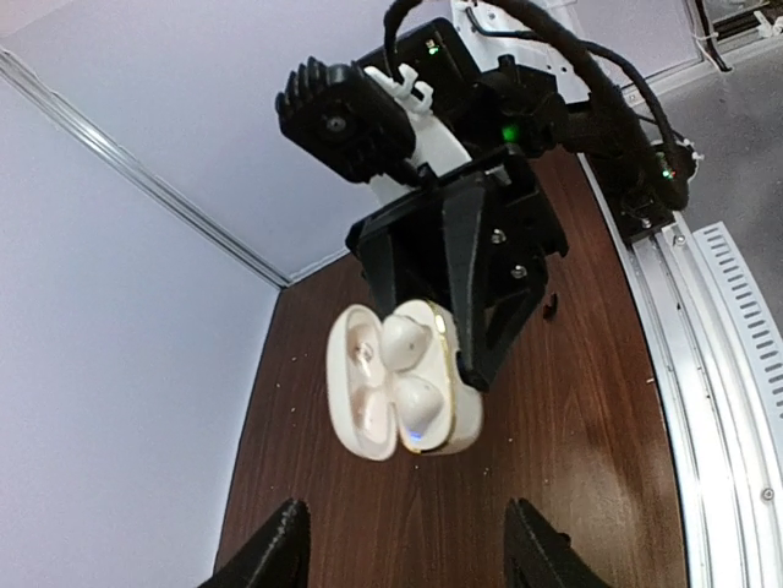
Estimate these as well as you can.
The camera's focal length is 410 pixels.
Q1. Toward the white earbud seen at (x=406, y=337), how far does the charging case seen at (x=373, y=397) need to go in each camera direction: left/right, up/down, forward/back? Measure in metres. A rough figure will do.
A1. 0.01 metres right, 0.02 metres up, 0.00 metres back

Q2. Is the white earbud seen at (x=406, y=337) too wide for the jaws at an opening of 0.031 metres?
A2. no

